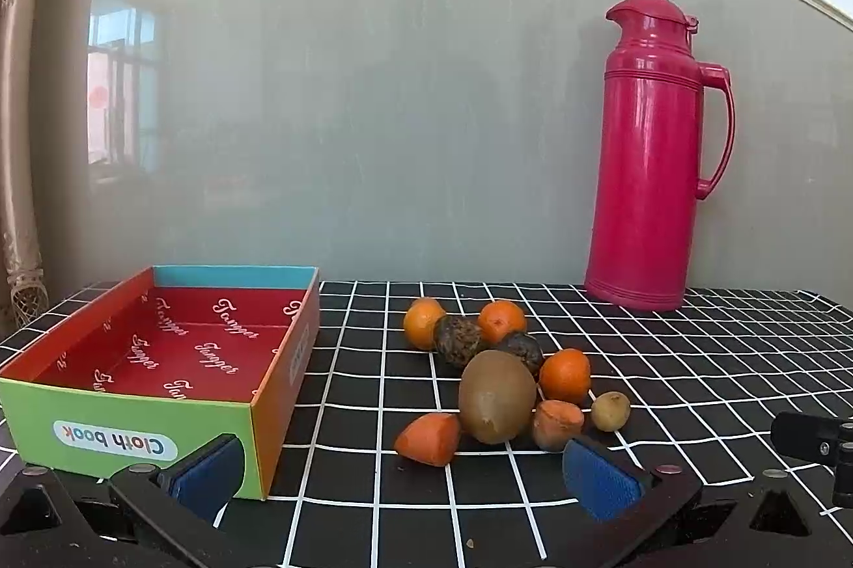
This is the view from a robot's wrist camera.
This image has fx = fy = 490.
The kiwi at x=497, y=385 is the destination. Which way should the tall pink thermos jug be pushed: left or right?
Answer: Left
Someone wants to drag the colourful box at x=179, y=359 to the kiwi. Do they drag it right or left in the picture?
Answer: Right
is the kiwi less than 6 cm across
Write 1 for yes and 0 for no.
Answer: 1
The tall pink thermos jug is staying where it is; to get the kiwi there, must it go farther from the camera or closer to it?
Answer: Farther
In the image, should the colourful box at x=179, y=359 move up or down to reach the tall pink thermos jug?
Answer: Up
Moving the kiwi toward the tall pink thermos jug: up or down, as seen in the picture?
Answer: Up
